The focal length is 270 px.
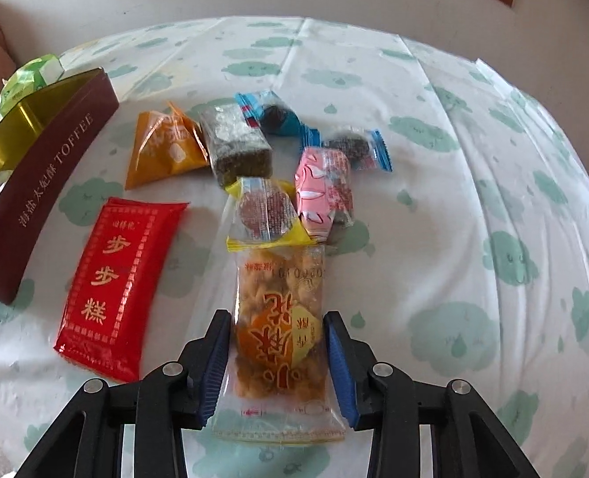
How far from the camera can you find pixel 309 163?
139 mm

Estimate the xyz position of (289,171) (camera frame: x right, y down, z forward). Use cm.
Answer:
(-0.3, -4.4, 17.8)

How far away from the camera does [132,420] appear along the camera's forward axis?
5.8cm

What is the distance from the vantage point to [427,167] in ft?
0.627

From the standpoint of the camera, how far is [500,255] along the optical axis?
156mm

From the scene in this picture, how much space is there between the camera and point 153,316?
12.4cm

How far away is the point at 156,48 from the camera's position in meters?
0.315

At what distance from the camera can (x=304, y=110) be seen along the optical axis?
216mm

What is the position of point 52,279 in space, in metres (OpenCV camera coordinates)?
(-0.160, 0.025, 0.127)

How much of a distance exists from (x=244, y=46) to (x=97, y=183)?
26.9 centimetres

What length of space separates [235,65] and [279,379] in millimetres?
310

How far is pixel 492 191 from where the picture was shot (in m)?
0.187

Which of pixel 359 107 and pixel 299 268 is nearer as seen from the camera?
pixel 299 268

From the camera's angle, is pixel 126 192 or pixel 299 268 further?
pixel 126 192

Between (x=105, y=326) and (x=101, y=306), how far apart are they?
0.039ft

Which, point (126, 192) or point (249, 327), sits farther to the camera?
point (126, 192)

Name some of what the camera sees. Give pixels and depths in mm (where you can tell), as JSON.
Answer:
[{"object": "red packet", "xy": [122, 279], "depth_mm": 120}, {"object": "pink packet", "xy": [324, 188], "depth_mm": 131}, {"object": "yellow-edged sweet", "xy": [266, 213], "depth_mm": 133}, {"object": "cloud-print tablecloth", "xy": [474, 221], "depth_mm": 168}, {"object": "clear snack packet", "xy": [280, 345]}]
